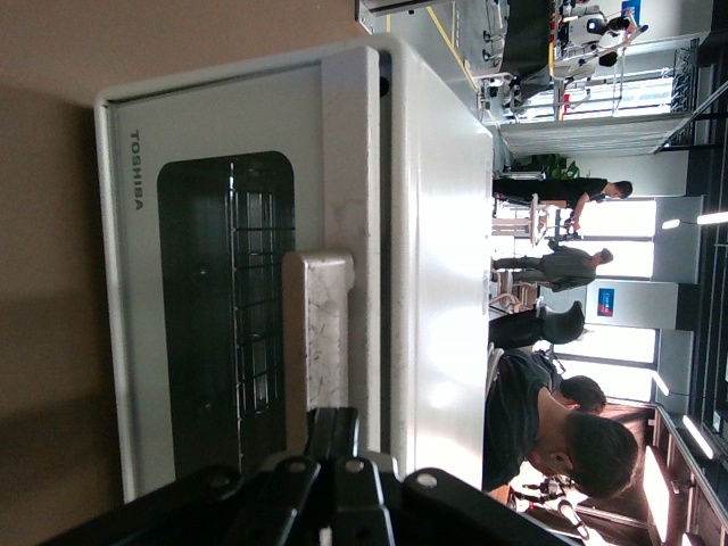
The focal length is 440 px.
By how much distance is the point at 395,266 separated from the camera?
0.173 meters

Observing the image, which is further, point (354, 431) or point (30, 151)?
point (30, 151)

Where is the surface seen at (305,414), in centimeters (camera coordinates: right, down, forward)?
(-2.3, 5.0, 15.5)

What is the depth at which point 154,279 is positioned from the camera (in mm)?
245

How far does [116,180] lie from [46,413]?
139 mm

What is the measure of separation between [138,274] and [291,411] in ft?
0.482

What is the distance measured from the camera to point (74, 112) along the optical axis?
0.838ft

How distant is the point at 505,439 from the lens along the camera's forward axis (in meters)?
1.202

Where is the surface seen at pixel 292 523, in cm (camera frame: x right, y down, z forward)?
(-1.5, 5.0, 8.7)

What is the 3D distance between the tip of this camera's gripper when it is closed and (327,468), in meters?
0.040

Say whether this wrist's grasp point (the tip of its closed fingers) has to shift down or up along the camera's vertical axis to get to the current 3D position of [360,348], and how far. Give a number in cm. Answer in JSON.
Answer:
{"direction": "up", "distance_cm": 2.4}

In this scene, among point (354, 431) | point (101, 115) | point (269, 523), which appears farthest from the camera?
point (101, 115)

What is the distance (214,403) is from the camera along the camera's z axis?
235 mm

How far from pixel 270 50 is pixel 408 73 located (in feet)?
1.014

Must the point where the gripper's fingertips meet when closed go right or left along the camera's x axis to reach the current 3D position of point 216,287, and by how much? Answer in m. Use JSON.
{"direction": "left", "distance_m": 0.069}

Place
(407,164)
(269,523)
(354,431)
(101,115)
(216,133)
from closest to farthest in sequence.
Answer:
(269,523)
(354,431)
(407,164)
(216,133)
(101,115)

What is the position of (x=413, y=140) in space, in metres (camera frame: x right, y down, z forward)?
(0.017, -0.052, 0.172)

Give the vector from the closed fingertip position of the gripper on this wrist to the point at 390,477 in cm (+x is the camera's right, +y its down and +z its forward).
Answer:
(1.5, -0.2, -4.5)

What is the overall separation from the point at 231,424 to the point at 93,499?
0.127 m

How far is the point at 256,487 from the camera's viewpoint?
0.329 ft

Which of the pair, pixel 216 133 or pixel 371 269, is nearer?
pixel 371 269

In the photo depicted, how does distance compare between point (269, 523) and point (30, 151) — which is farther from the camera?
point (30, 151)

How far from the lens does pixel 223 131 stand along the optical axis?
0.207 metres

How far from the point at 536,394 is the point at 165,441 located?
1218 millimetres

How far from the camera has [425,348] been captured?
199mm

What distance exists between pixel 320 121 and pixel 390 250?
61mm

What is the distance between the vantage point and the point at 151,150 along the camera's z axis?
0.761ft
